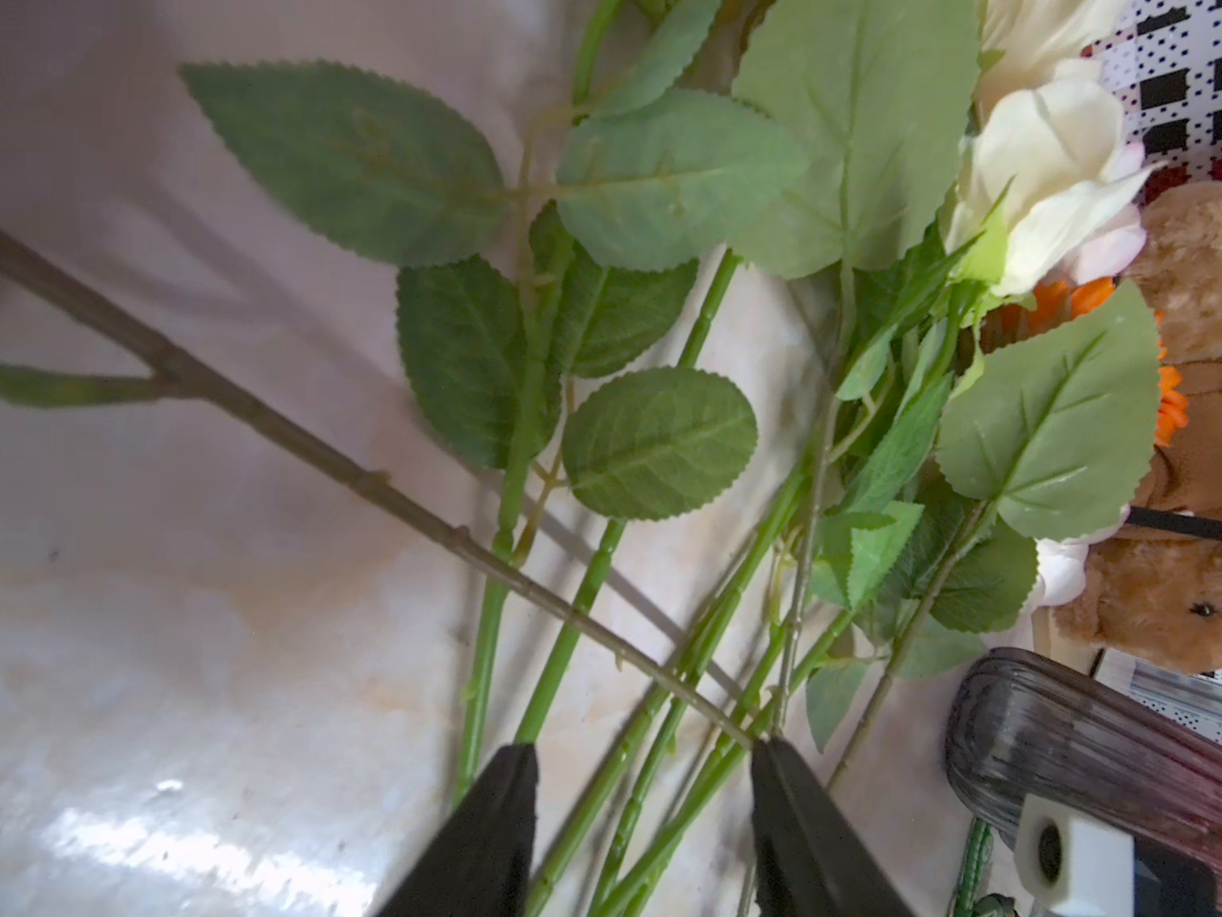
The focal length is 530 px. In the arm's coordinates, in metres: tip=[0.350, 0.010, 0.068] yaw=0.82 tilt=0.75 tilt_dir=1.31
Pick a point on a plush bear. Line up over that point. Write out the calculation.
Plush bear: at (1206, 328)
Where the gripper would land: (503, 650)
Gap right in the picture ~ 0.385 m
Gap up in the picture ~ 0.095 m
Picture right, in the arm's axes = (cos(yaw), sin(yaw)) = (cos(0.82), sin(0.82)) = (0.682, 0.731)
Picture up, in the arm's axes = (-sin(yaw), cos(yaw)) = (-0.731, 0.682)
Move = gap right * picture right + gap up * picture up = 0.385 * (0.682, 0.731) + 0.095 * (-0.731, 0.682) = (0.193, 0.346) m
New position = tip + move = (0.350, 0.010) + (0.193, 0.346) = (0.543, 0.356) m
Distance to move = sqrt(0.193**2 + 0.346**2) = 0.396 m
Lined up before moving (within 0.02 m)? 0.396 >= 0.02, so no
